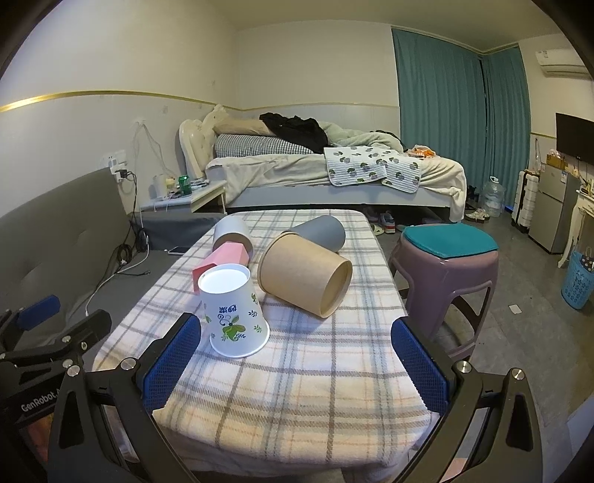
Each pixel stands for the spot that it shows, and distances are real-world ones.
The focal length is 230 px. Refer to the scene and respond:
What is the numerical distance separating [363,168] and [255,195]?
0.76m

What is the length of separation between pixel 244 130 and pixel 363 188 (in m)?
1.08

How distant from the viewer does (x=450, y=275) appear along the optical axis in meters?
0.45

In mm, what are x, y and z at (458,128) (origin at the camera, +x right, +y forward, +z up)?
(2320, 2334, 1746)

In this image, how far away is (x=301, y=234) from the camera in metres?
0.34

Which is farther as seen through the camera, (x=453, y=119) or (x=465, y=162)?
(x=465, y=162)

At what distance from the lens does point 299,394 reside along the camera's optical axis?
7.03 inches

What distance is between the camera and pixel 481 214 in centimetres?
180.5

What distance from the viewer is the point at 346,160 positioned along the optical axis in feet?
4.70

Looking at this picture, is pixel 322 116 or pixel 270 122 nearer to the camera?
pixel 270 122

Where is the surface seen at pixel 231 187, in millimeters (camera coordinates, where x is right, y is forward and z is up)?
(-466, 1553, 449)

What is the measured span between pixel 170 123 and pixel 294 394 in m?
1.76

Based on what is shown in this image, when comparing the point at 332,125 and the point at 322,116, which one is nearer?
the point at 332,125

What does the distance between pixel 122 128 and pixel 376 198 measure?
1.66 metres

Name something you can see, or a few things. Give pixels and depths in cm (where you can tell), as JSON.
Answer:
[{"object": "brown cup", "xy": [304, 275], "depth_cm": 24.5}, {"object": "purple stool", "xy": [445, 260], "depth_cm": 45.3}, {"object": "pink faceted cup", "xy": [218, 260]}, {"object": "plaid-covered table", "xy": [297, 386], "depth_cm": 18.7}, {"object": "light grey cup", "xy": [232, 232], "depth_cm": 35.3}]

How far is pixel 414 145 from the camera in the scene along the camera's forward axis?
8.472 feet

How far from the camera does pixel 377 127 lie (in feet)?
8.26

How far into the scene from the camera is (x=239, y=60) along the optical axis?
7.312ft
